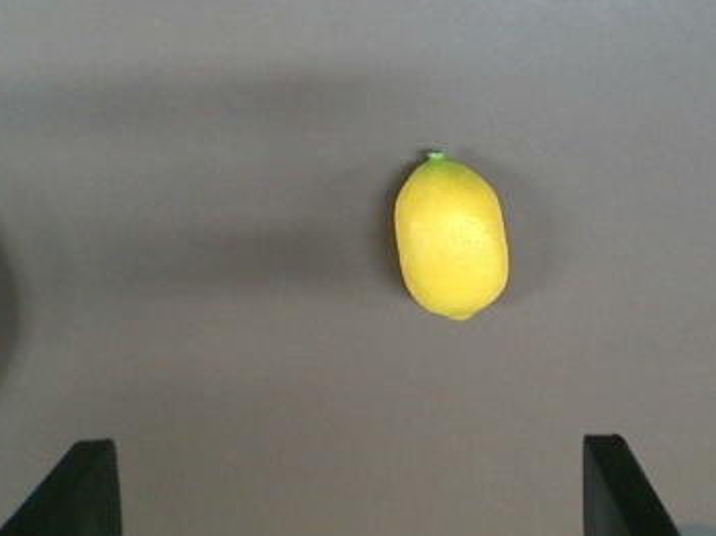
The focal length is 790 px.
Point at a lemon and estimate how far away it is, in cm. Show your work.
Location: (451, 239)
Endpoints: (436, 151), (464, 318)
Span in the image = √((464 − 436)² + (318 − 151)²) = 169 px
Physical span ≈ 9.3 cm
Depth = focal length × physical span / span in the image = 790 × 9.3 / 169 = 43.5 cm
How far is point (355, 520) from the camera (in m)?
0.506
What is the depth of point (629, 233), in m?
0.463
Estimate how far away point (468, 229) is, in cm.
40.9
